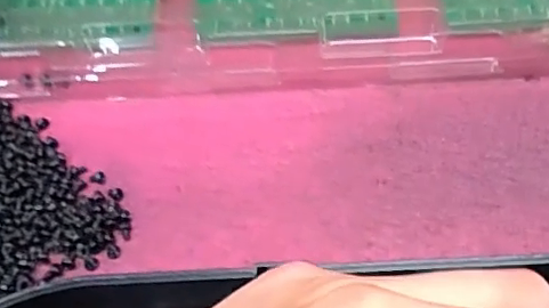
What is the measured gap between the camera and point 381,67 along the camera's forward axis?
0.938 ft

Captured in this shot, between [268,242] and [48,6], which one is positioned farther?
[48,6]

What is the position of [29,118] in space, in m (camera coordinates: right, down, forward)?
(-0.106, -0.016, 0.291)

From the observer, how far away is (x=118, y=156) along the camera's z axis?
10.98 inches

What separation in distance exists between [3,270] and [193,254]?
2.71 inches

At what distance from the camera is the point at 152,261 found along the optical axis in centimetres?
25.0

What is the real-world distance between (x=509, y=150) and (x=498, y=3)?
78 mm

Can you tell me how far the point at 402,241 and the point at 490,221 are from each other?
36 mm

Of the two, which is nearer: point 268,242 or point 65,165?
point 268,242

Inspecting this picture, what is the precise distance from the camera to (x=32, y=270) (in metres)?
0.251

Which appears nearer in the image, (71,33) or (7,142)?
(7,142)

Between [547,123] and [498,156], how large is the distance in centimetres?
2.8

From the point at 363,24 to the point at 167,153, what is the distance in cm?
10.7

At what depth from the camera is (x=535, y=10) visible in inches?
11.55

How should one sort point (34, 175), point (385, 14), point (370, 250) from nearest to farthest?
1. point (370, 250)
2. point (34, 175)
3. point (385, 14)

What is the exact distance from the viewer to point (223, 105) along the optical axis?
0.286m

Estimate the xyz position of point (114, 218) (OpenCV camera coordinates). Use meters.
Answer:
(-0.062, 0.025, 0.259)

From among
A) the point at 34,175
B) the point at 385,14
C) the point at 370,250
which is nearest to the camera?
the point at 370,250

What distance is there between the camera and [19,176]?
27.0cm

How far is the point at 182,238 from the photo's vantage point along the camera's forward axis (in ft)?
0.835

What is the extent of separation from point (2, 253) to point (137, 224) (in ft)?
0.161

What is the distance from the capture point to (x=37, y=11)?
31.5 centimetres

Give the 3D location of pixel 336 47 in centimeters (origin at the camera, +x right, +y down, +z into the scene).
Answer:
(2.7, -4.6, 27.9)
